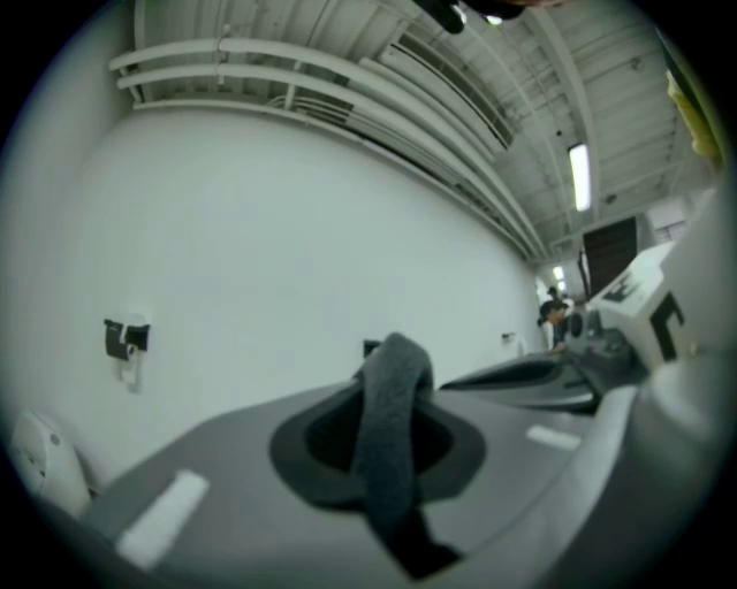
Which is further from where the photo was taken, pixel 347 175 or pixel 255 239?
pixel 347 175

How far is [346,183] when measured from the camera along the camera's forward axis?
0.959m

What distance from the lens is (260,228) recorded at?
2.209 ft

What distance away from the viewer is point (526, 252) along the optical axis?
2.568 meters

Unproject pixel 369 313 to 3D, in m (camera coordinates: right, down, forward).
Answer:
(-0.002, 0.092, 0.868)

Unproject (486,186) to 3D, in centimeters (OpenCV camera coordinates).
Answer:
(117.3, -109.1, 137.6)

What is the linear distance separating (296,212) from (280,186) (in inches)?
6.98

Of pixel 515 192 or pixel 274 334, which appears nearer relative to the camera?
pixel 274 334

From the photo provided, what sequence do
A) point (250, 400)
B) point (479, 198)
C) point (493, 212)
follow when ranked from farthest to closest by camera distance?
point (493, 212) → point (479, 198) → point (250, 400)

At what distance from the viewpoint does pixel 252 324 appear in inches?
23.61

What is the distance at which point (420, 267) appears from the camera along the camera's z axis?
1128 mm

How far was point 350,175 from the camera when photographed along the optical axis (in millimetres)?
993

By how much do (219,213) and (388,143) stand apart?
4.307ft

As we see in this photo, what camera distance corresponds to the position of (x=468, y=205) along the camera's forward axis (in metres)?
1.617

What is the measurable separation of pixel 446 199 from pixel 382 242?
111.2 centimetres

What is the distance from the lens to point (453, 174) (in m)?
1.382

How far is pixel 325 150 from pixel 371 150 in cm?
43.5
